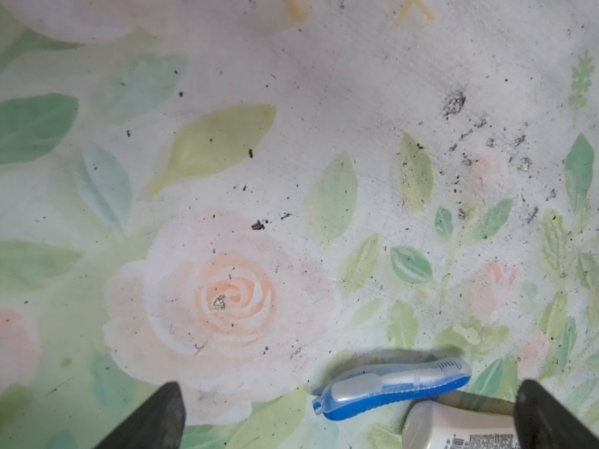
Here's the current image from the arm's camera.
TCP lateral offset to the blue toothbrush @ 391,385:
right by 0.023 m
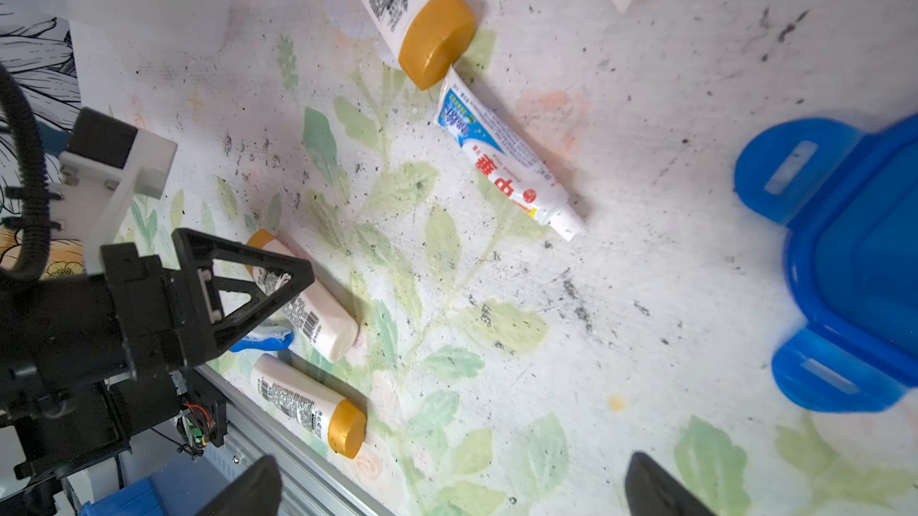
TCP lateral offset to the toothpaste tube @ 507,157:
right by 0.027 m
